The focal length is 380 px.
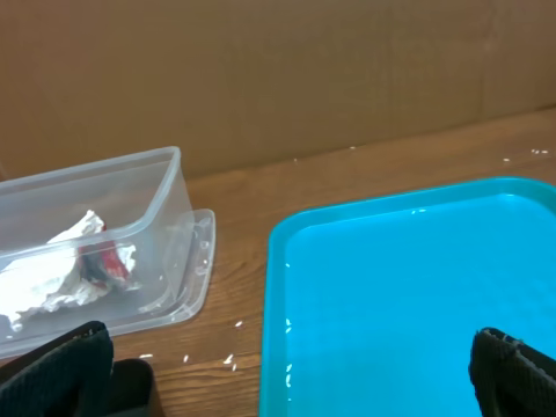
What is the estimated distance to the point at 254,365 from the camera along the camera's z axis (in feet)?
0.952

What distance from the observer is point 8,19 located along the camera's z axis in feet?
1.657

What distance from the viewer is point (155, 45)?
1.720 ft

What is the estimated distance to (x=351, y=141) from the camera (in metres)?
0.608

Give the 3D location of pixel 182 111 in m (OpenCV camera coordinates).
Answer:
(-0.144, -0.146, 0.574)

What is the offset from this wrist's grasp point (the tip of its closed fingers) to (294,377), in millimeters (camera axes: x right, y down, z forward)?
(9, 88, 177)

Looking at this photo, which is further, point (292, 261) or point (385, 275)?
point (292, 261)

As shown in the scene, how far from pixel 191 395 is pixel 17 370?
0.237 meters

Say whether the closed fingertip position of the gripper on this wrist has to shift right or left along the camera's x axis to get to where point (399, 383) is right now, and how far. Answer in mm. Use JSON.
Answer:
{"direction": "right", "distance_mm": 79}

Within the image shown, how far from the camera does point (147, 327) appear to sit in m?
0.344

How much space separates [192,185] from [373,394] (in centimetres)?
43.8

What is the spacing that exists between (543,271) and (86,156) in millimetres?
624

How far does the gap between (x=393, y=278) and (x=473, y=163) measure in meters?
0.249

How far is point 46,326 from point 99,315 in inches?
1.98

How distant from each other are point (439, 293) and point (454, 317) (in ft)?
0.092

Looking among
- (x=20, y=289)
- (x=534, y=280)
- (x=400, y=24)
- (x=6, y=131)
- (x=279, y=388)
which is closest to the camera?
(x=279, y=388)

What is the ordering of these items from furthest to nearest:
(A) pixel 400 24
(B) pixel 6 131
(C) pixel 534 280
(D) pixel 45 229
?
(B) pixel 6 131 → (A) pixel 400 24 → (D) pixel 45 229 → (C) pixel 534 280

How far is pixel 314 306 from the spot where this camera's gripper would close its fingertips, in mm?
239

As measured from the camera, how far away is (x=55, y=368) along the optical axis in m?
0.075

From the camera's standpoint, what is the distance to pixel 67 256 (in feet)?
1.006

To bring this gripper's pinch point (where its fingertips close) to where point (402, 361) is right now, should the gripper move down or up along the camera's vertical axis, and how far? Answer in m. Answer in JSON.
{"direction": "down", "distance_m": 0.075}

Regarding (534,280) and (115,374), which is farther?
(534,280)

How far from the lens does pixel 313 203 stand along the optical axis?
0.482m

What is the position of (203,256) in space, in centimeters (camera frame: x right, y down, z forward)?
(-8.3, 5.4, 42.2)

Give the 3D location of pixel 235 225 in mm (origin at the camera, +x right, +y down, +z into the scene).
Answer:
(-52, 21, 475)

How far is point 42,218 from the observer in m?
0.476

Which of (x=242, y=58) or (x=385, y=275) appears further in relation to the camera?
(x=242, y=58)
